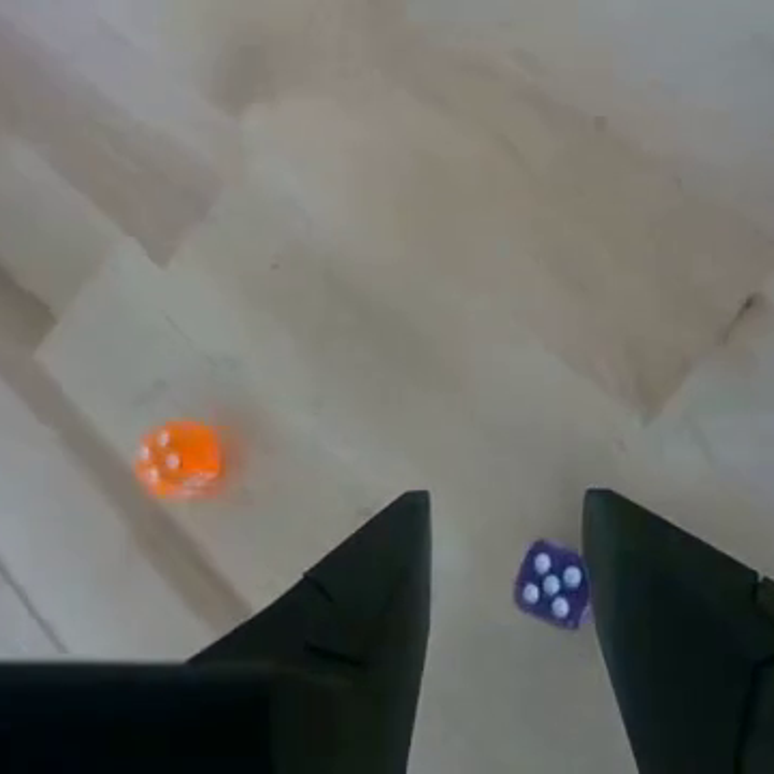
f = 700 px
Q1. Suppose the image is mirrored top-to-bottom; is the tiny purple die at pixel <553, 581> then positioned lower in it than the tiny orange die at pixel <179, 461>?
A1. no

Q2. If the tiny purple die at pixel <553, 581> and the tiny orange die at pixel <179, 461> got mixed up and traded places, where would the tiny purple die at pixel <553, 581> sit relative to the tiny orange die at pixel <179, 461> afterward, right or left?
A2. left

Q3. After a pan to centre the tiny orange die at pixel <179, 461> that goes twice as far as needed, on which side of centre does the tiny orange die at pixel <179, 461> end up, right or left?
A3. right

Q4. Suppose the tiny purple die at pixel <553, 581> gets bumped leftward in the photo. Does that move it toward the centre?
A4. yes

